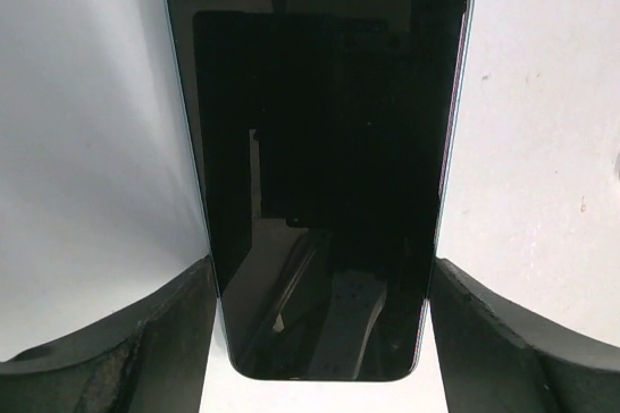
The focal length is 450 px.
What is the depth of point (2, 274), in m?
0.130
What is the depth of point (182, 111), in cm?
11.9
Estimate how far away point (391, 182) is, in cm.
12.5
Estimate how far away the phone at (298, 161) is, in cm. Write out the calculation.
True span ~ 7.0 cm
Edges: (194, 161), (447, 161)
Apparent span = 447 - 194 = 253 px
Depth = focal length * true span / apparent span = 450 * 7.0 / 253 = 12.5 cm
